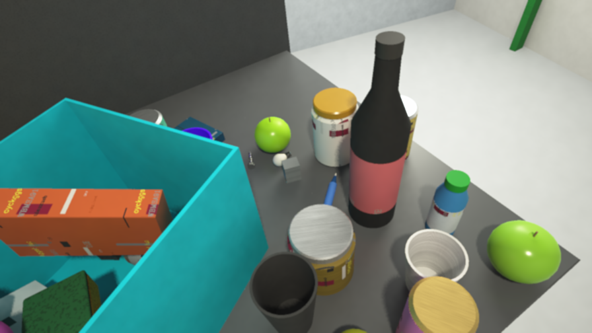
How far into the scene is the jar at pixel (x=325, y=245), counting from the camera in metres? 0.412 metres
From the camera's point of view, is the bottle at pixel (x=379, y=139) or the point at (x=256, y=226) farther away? the point at (x=256, y=226)
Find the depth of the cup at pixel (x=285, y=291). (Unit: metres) 0.457 metres
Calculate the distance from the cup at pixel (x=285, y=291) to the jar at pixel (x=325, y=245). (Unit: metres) 0.100 metres
